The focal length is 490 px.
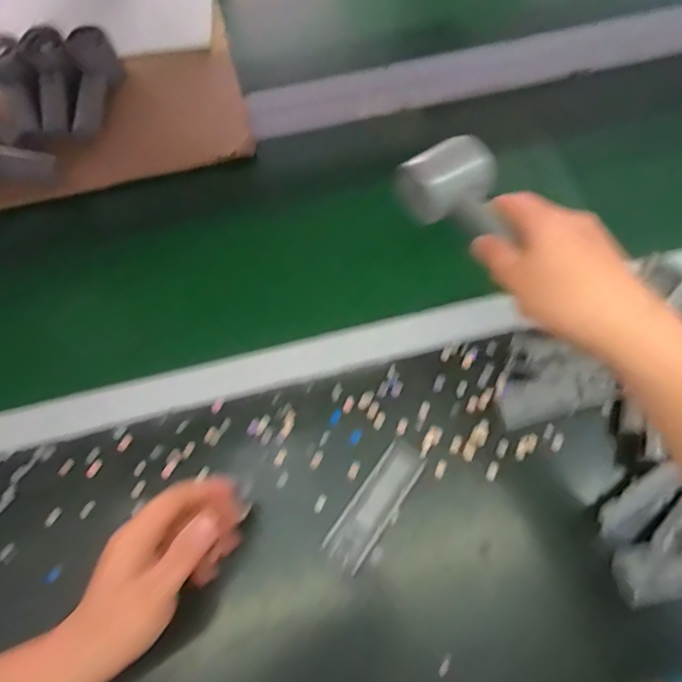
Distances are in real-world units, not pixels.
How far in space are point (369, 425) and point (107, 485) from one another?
242mm

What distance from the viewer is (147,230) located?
0.599 meters

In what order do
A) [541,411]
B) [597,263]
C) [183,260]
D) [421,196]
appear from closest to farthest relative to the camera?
[597,263], [421,196], [541,411], [183,260]

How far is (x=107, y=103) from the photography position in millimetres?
657

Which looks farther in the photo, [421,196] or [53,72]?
[53,72]

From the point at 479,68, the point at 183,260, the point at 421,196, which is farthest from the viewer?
the point at 479,68

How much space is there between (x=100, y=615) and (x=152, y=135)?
588mm

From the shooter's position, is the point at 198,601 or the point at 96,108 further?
the point at 96,108

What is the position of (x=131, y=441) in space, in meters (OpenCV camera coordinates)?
(-0.195, 0.093, 0.454)

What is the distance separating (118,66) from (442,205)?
1.692ft

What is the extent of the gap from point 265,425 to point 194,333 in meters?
0.253

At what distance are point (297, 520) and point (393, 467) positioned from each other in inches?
3.71

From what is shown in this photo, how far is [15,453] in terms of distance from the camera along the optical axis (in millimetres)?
453

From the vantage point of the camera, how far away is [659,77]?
26.20 inches

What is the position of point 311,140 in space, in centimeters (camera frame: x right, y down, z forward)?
(-3.8, -25.9, 63.0)

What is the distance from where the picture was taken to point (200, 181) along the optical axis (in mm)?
590

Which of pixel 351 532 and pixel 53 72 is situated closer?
pixel 351 532

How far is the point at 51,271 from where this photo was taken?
2.364 ft

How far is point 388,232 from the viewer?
0.525 metres

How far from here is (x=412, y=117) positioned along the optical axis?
0.643 m

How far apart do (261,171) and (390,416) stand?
0.356m

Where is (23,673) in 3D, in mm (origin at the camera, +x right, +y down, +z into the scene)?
(-203, 212, 311)

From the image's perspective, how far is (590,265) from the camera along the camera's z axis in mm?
293
